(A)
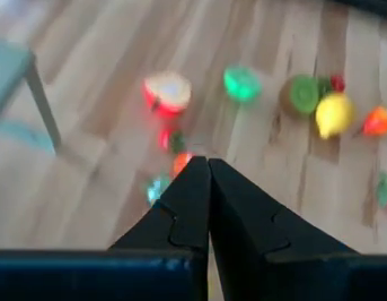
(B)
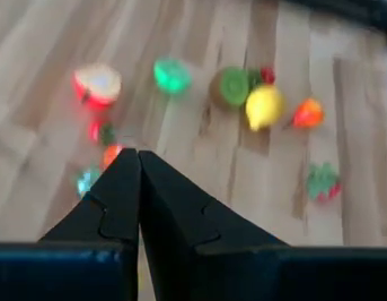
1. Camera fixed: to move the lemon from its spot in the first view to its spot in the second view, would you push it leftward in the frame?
Yes.
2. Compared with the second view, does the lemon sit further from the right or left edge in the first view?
Left.
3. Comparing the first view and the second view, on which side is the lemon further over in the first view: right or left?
Right.
